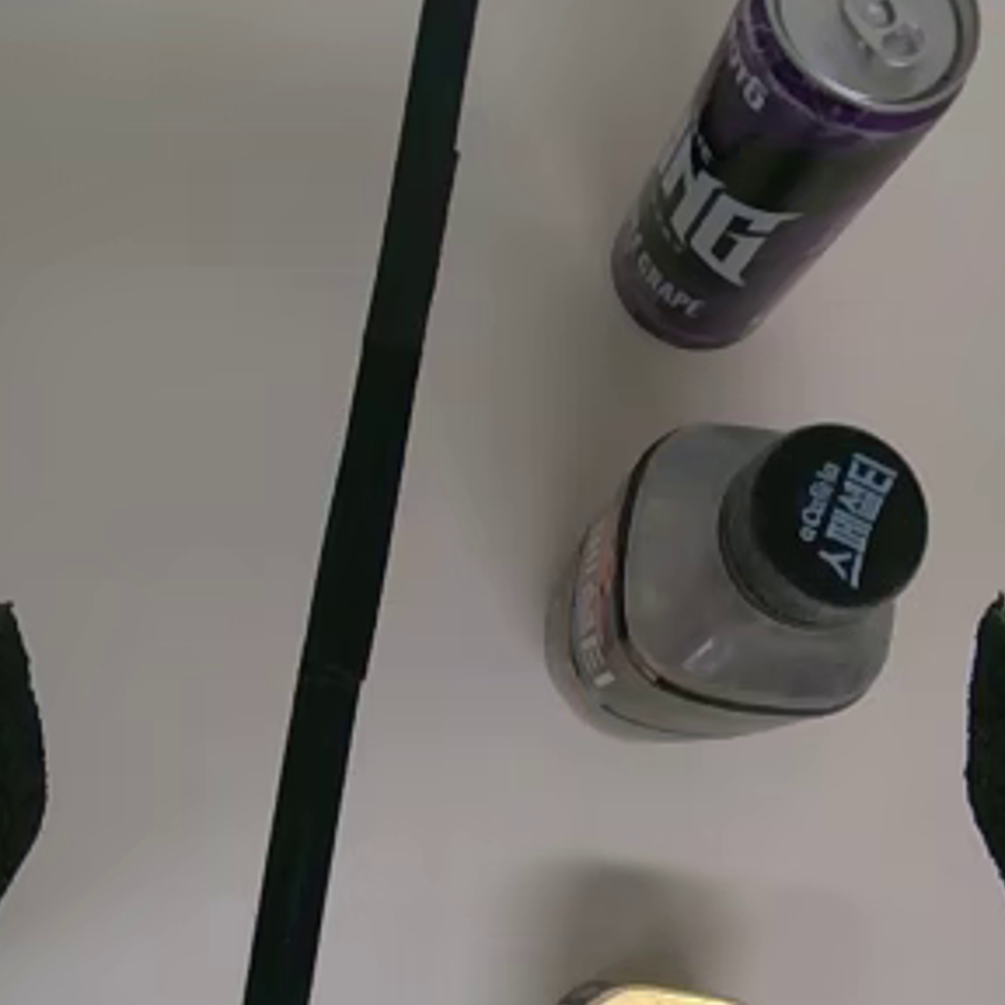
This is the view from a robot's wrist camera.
Query: I'm curious how wide the cap seen at (828, 514) is. Reply in plain English.
Result: The cap seen at (828, 514) is approximately 4.1 cm in width.
Query: Tell me the distance from the camera to the cap seen at (828, 514). Reply in plain English.
Result: The scene depth at the cap seen at (828, 514) is 27.3 cm.
Query: i need the depth for the bottle seen at (727, 601)
Reply in plain English.
Result: In this image, the depth of the bottle seen at (727, 601) is roughly 29.4 cm.
